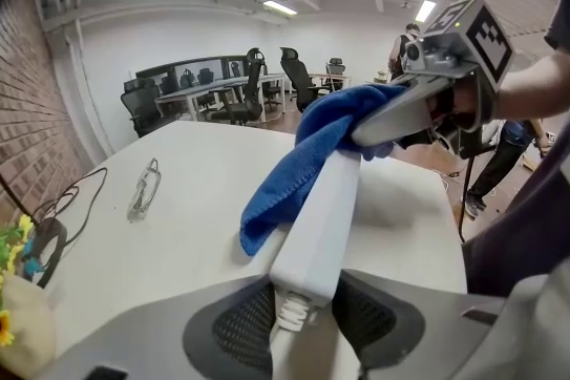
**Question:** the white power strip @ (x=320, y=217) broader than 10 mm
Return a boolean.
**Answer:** True

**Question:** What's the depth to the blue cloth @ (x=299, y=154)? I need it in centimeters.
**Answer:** About 13.0 cm.

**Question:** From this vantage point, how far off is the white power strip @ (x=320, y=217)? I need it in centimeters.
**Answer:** About 9.7 cm.

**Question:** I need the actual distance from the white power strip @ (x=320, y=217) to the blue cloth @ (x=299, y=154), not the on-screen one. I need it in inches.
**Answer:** About 2.4 in.

